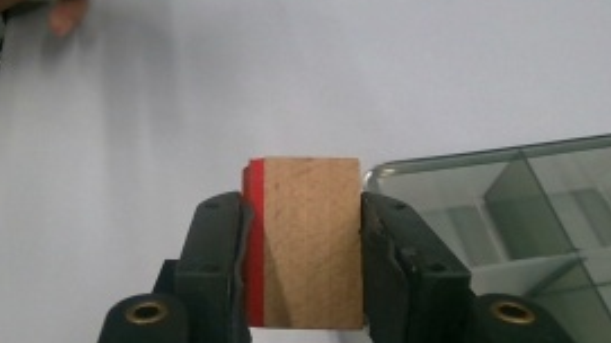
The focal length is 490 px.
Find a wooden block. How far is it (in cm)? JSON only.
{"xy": [300, 190], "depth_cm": 8.7}
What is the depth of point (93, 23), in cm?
28.9
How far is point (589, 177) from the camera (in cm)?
22.7
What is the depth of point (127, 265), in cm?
21.2
